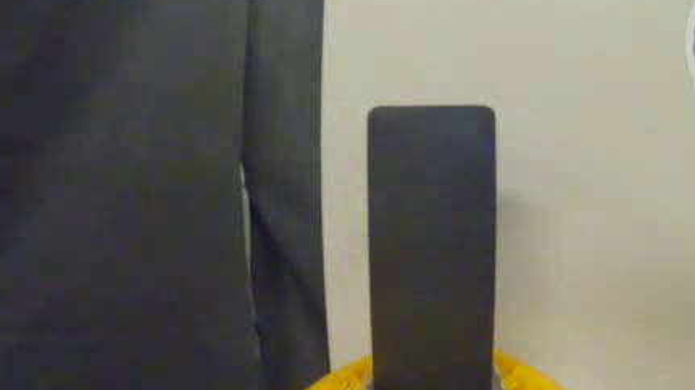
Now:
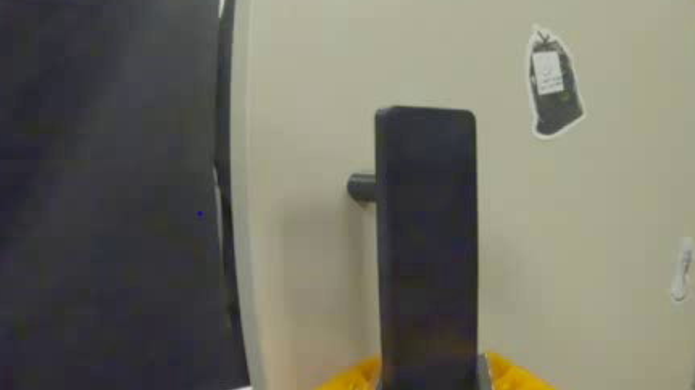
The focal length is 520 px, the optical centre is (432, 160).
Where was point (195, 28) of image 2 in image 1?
[221, 2]
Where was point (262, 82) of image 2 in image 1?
moved
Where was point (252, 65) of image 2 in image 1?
moved
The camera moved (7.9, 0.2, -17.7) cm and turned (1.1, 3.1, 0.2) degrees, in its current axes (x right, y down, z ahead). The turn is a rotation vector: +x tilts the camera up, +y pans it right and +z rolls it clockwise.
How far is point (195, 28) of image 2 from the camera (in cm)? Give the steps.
Match in image 1: (221, 2)
Lens distortion: too large to triangulate
Estimated depth ≈ 109.6 cm
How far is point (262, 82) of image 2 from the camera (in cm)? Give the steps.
Match in image 1: it moved, so can't triangulate
Estimated depth ≈ 13.3 cm
